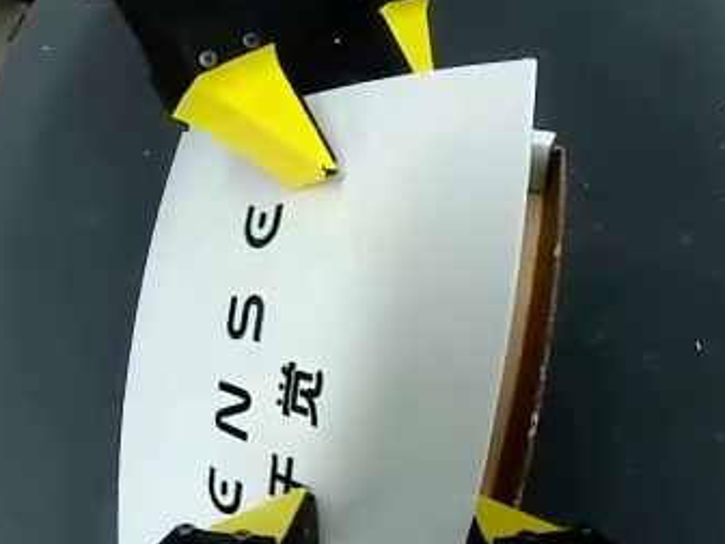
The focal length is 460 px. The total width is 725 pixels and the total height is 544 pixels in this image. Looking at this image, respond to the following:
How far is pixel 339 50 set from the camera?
12.7cm

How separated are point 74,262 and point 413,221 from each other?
0.221 meters

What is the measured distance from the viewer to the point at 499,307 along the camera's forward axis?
0.089 metres

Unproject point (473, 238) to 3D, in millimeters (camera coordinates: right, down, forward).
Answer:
(23, -7, 94)

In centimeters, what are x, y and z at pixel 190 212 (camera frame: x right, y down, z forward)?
(-6.1, -2.2, 15.5)

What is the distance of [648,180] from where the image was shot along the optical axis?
14.7 cm

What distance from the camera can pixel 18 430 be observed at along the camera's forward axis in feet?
0.760

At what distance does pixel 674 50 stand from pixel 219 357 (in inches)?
8.69

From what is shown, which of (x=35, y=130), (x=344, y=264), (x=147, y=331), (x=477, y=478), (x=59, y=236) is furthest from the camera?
(x=35, y=130)

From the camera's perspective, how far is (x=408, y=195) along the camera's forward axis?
0.105 metres

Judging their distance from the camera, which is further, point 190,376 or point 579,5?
point 579,5

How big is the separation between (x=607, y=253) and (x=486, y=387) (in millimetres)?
92

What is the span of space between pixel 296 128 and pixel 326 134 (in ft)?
0.067

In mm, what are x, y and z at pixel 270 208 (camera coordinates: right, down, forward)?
(-27, -19, 132)

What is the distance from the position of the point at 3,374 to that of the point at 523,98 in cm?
34.7

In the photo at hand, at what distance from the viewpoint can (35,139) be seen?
10.93 inches

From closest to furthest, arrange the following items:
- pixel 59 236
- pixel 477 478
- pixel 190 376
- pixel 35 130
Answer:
pixel 477 478, pixel 190 376, pixel 59 236, pixel 35 130

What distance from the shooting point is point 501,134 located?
0.095 m

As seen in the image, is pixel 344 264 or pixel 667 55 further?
pixel 667 55

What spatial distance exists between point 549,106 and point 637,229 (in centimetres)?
6.0

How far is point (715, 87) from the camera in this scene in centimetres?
14.3

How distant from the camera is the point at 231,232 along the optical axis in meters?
0.140
